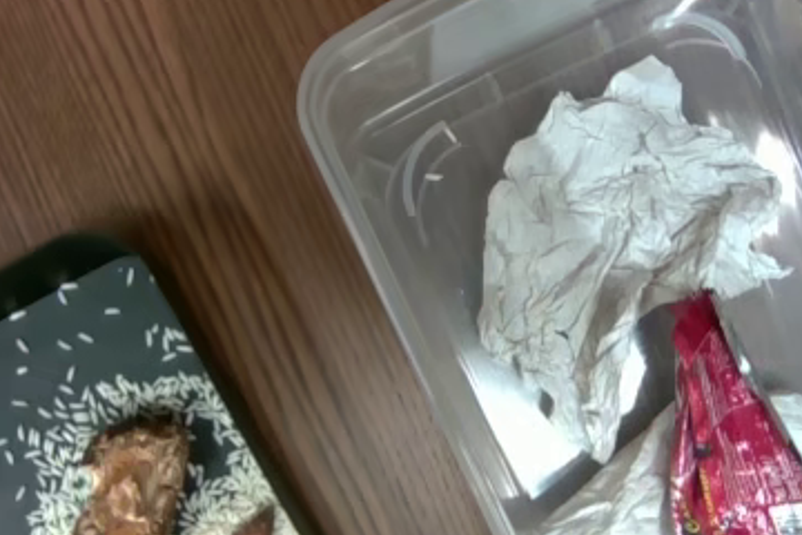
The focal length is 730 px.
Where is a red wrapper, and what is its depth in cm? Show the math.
Location: (754, 522)
Endpoints: (670, 486), (798, 454)
Span in pixels = sqrt((798 - 670)^2 + (486 - 454)^2) = 132 px
Real span: about 4.8 cm
Depth = focal length * real span / span in pixels = 730 * 4.8 / 132 = 26.5 cm
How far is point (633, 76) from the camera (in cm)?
27.5
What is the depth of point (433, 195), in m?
0.292
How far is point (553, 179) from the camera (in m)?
0.278
